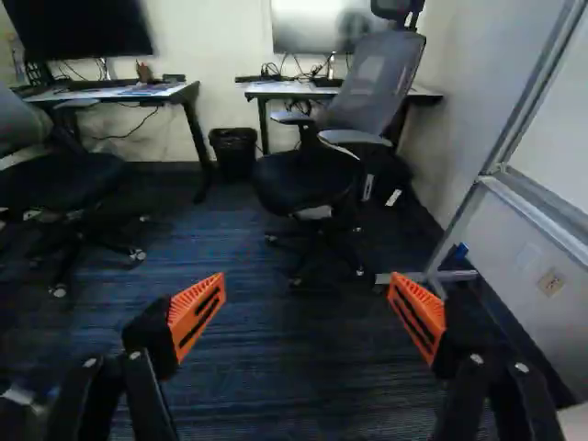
(1) Am I right that point (288,329) is closer to the camera than point (386,390), or not? Format: JSON
Solution: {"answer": false}
(2) How far is it from point (83,121) over to point (302,96) (millimetres)? Format: JSON
Solution: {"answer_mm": 1941}
(3) Guess how far point (302,96) is from the lens. In millimetres, please. Format: JSON
Solution: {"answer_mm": 1363}
